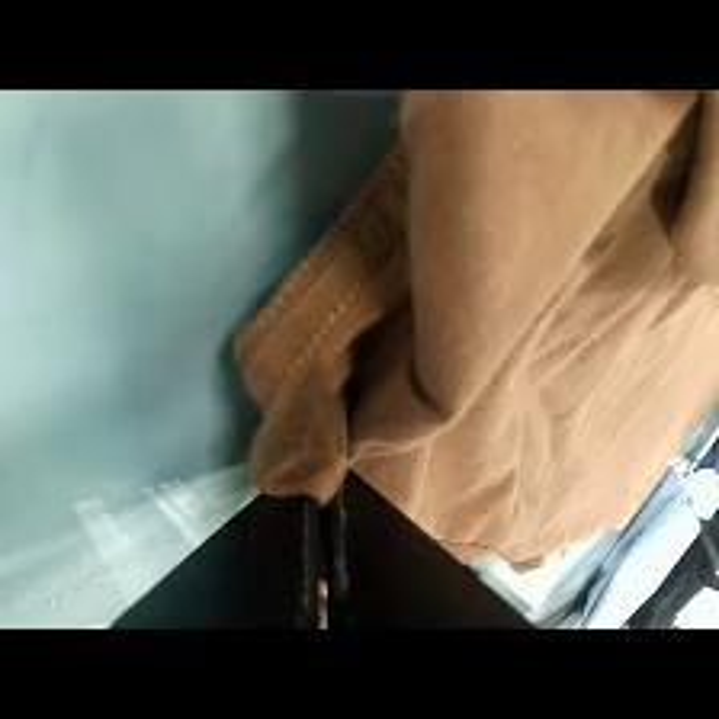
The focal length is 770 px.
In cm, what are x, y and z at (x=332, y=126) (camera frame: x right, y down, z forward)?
(0.0, -3.8, 12.0)

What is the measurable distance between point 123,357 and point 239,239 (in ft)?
0.083

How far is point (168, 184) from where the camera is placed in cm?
10.5

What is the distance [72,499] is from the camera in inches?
4.99

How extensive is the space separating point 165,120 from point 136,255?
0.063ft

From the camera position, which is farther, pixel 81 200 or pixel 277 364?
pixel 277 364

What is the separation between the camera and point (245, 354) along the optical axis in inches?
5.21

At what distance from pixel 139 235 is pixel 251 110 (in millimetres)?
23

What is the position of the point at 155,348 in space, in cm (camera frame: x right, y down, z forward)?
(-2.8, -0.4, 12.0)

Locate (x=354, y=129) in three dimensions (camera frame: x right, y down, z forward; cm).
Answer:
(0.3, -3.9, 12.4)

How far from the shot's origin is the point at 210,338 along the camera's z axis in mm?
128

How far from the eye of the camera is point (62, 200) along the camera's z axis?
95 millimetres

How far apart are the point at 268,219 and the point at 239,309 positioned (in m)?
0.016

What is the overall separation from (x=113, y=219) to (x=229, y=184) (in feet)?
0.061

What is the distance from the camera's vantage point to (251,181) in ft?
0.377

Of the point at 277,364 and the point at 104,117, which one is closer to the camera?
the point at 104,117

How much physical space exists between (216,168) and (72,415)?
0.043 meters

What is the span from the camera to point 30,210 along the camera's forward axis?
9.3 centimetres

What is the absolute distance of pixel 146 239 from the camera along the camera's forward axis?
107mm

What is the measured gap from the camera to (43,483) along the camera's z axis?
0.120 metres

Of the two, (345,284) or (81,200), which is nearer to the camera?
(81,200)
